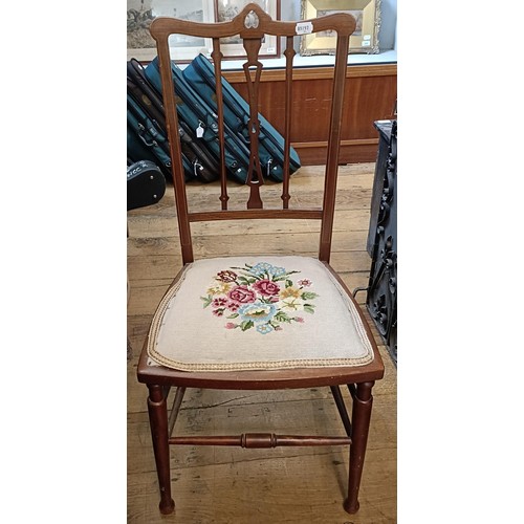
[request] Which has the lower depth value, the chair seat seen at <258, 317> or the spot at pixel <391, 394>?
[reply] The chair seat seen at <258, 317>
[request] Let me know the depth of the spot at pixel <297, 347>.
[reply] ~150.1 cm
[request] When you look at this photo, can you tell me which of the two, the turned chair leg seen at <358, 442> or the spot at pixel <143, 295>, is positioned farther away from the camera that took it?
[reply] The spot at pixel <143, 295>
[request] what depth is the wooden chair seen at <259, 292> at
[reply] ~164.4 cm
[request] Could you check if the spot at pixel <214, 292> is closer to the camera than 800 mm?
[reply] No
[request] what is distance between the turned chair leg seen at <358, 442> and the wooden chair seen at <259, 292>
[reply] ~35.8 cm
